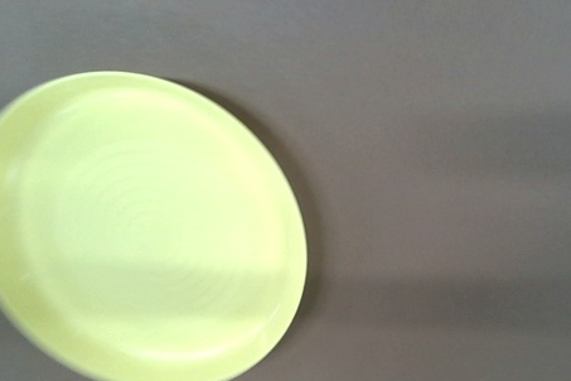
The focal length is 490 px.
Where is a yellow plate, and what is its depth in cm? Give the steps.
Location: (136, 236)
Edges: (0, 112), (270, 349)
Apparent size = √((270 - 0)² + (349 - 112)²) = 359 px
Real size ≈ 18.9 cm
Distance = focal length × real size / apparent size = 490 × 18.9 / 359 = 25.8 cm
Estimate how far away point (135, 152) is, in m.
0.260
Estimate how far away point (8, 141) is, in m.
0.254
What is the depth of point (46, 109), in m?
0.251
